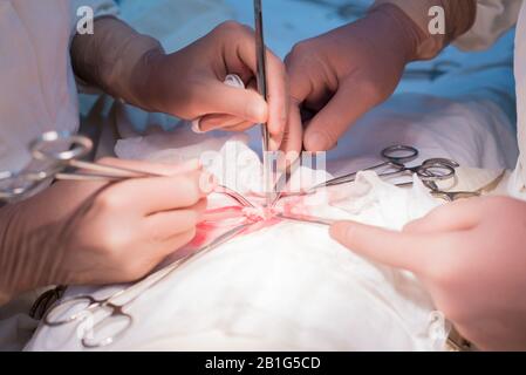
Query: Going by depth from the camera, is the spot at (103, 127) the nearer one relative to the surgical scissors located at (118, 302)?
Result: no
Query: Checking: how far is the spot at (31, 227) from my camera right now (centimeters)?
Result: 74.3
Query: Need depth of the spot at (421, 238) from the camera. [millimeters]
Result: 699
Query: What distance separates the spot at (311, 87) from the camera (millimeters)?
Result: 952
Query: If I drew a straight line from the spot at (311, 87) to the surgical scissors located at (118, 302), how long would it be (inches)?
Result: 13.7
